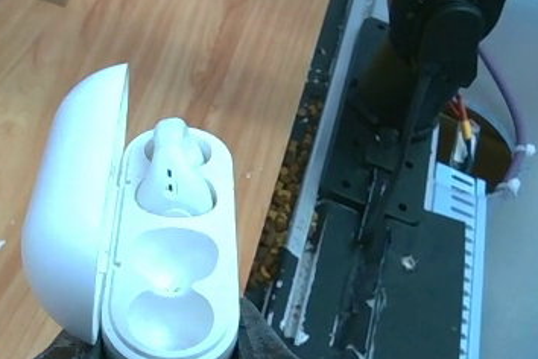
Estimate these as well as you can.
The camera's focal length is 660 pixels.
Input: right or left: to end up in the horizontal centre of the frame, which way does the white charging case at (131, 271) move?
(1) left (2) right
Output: (2)
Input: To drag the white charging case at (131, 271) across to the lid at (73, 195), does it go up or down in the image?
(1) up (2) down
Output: (1)
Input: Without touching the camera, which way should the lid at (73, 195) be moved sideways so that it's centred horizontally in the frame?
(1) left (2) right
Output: (2)
